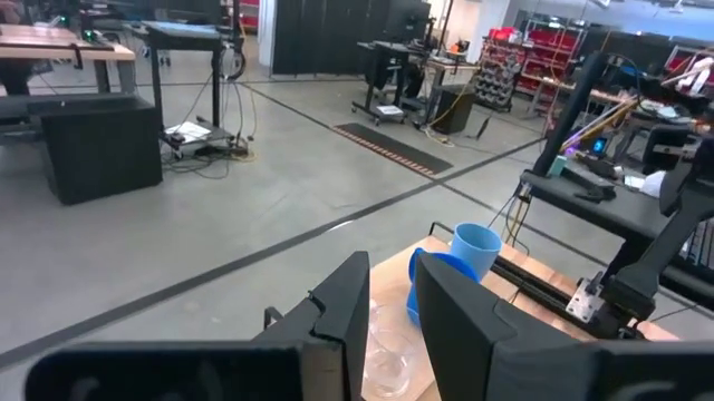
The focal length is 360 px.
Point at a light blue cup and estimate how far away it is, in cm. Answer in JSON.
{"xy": [474, 255], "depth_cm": 55.7}
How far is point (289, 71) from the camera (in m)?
5.218
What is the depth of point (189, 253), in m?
1.802
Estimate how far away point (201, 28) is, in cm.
297.0
